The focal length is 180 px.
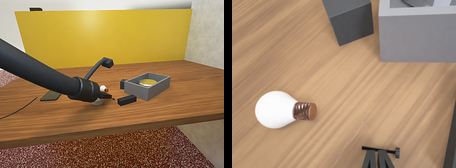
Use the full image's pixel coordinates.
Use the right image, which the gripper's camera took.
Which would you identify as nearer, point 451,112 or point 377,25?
point 451,112

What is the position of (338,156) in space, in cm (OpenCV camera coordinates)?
(-0.4, 5.4, 13.3)

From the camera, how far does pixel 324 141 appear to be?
0.461 feet

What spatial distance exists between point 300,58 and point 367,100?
84 mm

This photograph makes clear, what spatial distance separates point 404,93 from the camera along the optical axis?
145 millimetres

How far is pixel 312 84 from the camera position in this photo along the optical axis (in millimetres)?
167

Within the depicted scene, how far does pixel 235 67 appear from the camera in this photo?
0.198m

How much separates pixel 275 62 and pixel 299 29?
47mm

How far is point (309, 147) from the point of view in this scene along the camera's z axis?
141 millimetres

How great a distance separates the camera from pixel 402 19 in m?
0.115

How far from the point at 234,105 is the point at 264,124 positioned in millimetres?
59

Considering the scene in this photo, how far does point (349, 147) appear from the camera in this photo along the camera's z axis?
13.5cm

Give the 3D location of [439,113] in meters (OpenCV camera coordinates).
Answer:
(0.074, 0.023, 0.131)

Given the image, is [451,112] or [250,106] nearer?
[451,112]

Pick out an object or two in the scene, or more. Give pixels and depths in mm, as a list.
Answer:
- bulb (282, 110): 133 mm
- bolt (388, 151): 123 mm

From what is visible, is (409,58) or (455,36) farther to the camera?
(409,58)

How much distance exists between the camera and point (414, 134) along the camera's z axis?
0.128 metres

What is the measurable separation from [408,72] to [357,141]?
7.3 cm
